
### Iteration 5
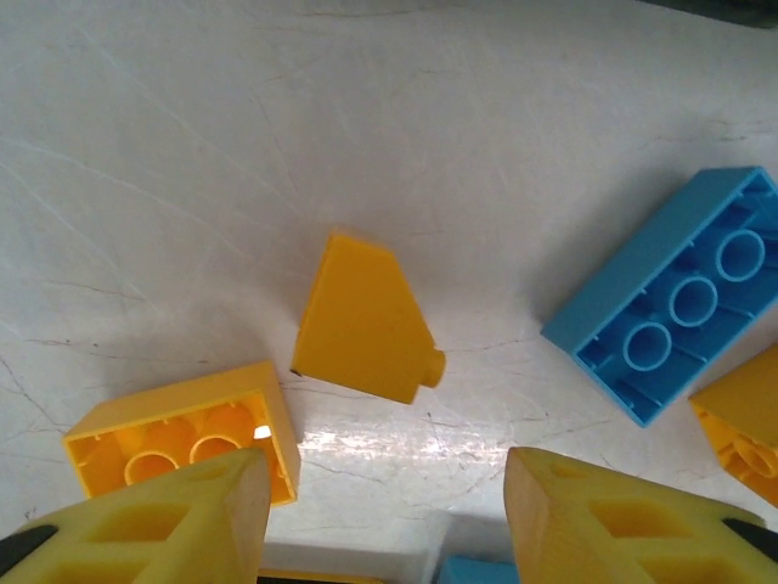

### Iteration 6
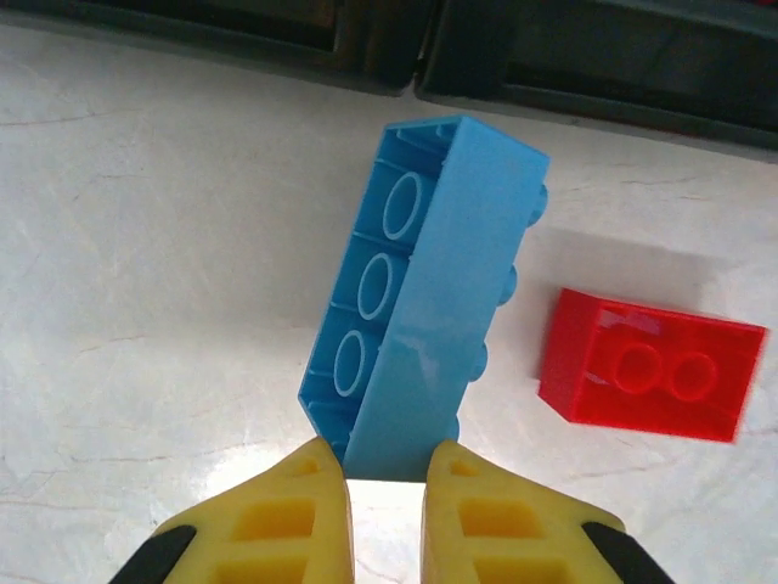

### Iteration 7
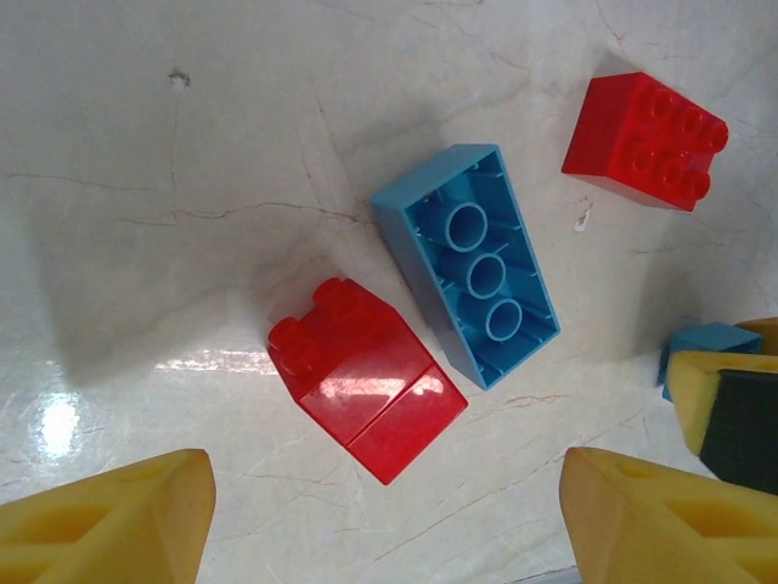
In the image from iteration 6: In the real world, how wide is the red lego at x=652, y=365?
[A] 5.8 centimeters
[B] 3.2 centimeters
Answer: B
